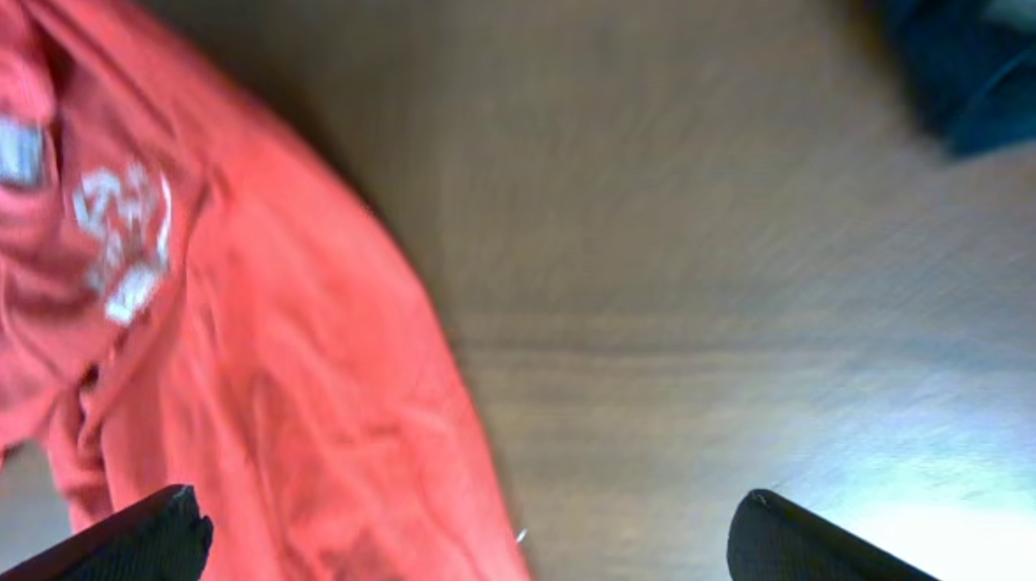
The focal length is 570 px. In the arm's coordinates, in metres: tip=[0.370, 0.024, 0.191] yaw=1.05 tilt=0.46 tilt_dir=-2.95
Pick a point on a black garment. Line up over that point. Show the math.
Black garment: pixel (962, 34)
Where the gripper would land: (592, 347)
Gap right in the image: about 0.127 m
Gap up in the image: about 0.121 m
Image right, in the arm's axes = (cos(yaw), sin(yaw)) = (cos(1.05), sin(1.05)) = (0.498, 0.867)
Image up, in the arm's axes = (-sin(yaw), cos(yaw)) = (-0.867, 0.498)
Move = gap right * image right + gap up * image up = 0.127 * (0.498, 0.867) + 0.121 * (-0.867, 0.498) = (-0.042, 0.170) m
Target = tip + move = (0.370, 0.024) + (-0.042, 0.170) = (0.328, 0.194) m
Length of the move = sqrt((-0.042)^2 + 0.170^2) = 0.175 m
Lined up before moving (within 0.02 m)? 0.175 >= 0.02, so no
